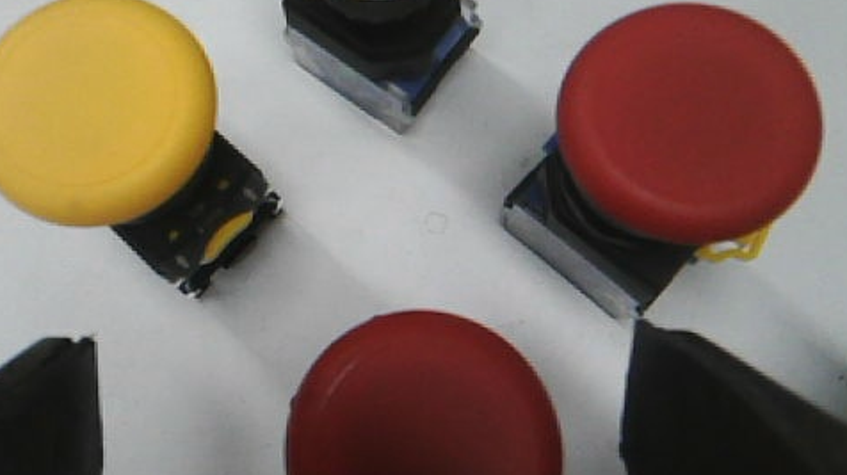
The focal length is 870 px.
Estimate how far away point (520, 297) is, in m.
0.200
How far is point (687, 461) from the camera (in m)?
0.099
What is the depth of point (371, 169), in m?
0.209
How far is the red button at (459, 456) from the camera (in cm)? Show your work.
Actual span ~ 3.8 cm
Opposite edges: (287, 456), (561, 456)
Span in pixels = 561 - 287 = 274 px
Depth = focal length * actual span / span in pixels = 870 * 3.8 / 274 = 12.1 cm
